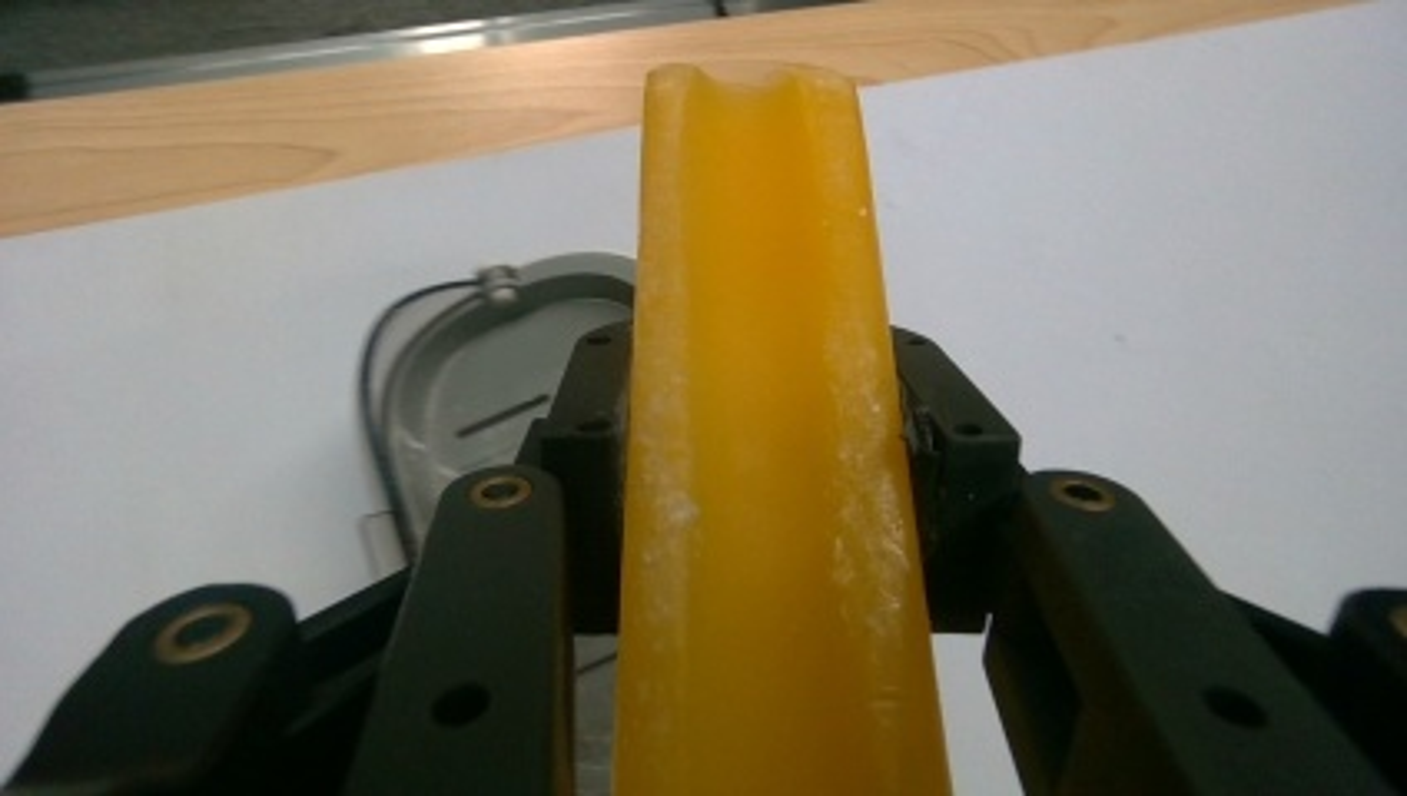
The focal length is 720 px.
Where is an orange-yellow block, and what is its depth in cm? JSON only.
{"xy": [774, 688], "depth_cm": 7.0}
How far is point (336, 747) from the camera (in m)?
0.06
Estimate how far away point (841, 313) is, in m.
0.09
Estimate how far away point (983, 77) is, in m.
0.31
